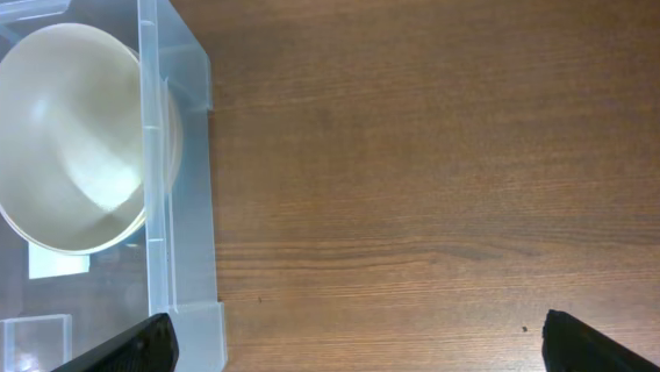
**Question:** How far forward of the tool tip is the container seen at (x=64, y=301), along the tool axis? (Unit: centimetres) Tell me briefly.
**Answer:** Approximately 24.4 centimeters.

**Question:** Give me the side offset to the container seen at (x=64, y=301), measured from the fingertips. (Unit: centimetres) Tell me briefly.
**Answer:** Roughly 31.0 centimeters to the left for the container seen at (x=64, y=301).

